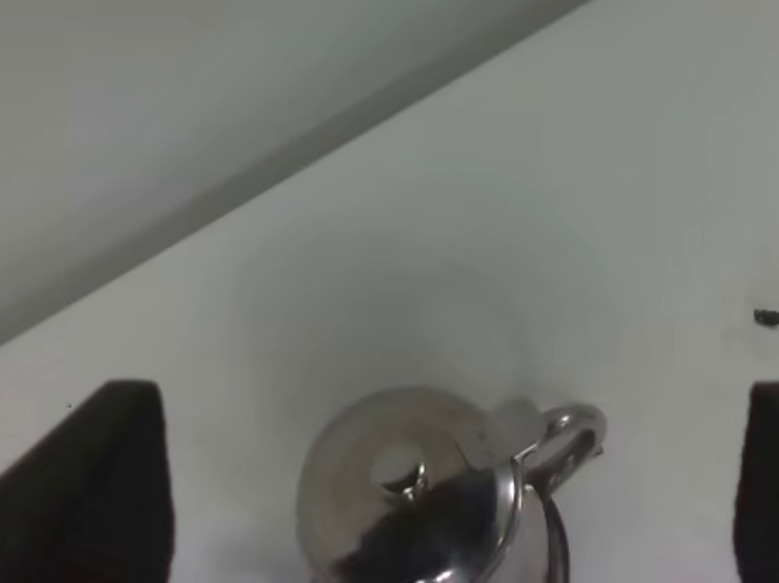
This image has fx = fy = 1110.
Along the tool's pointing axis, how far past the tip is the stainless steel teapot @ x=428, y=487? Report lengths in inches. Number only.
7.3
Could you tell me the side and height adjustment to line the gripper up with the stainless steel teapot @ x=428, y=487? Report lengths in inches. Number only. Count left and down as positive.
[0.1, 6.4]
